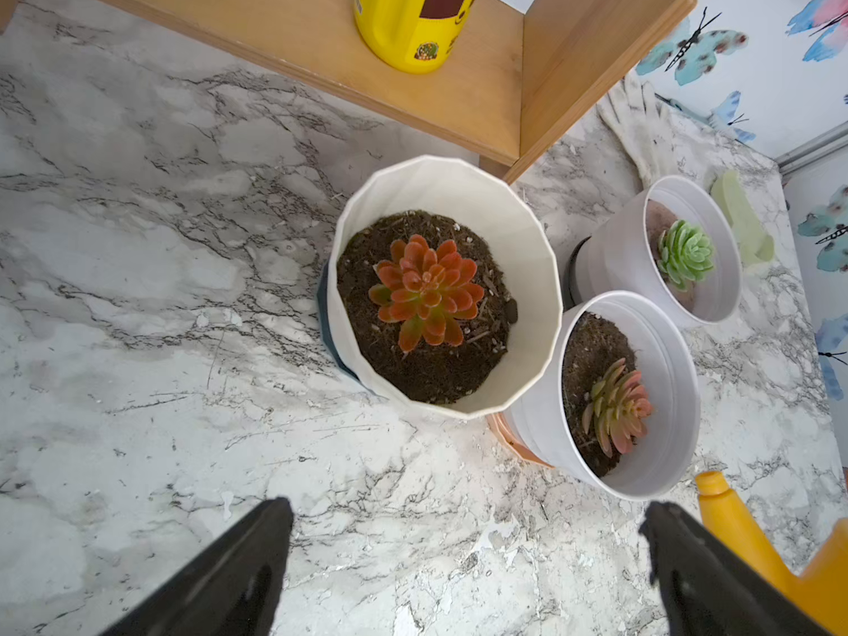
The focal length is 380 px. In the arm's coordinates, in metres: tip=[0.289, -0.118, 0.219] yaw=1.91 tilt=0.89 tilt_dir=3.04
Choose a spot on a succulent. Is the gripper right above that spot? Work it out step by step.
Succulent: pixel (426, 293)
Where the gripper would land: (334, 465)
Gap right in the image ~ 0.023 m
Gap up in the image ~ 0.089 m
Image right, in the arm's axes = (cos(yaw), sin(yaw)) = (cos(1.91), sin(1.91)) = (-0.333, 0.943)
Image up, in the arm's axes = (-sin(yaw), cos(yaw)) = (-0.943, -0.333)
Move = gap right * image right + gap up * image up = 0.023 * (-0.333, 0.943) + 0.089 * (-0.943, -0.333) = (-0.092, -0.008) m
New position = tip + move = (0.289, -0.118) + (-0.092, -0.008) = (0.197, -0.126) m
Distance to move = sqrt((-0.092)**2 + (-0.008)**2) = 0.092 m
Lined up (within 0.02 m)? 0.092 >= 0.02, so no
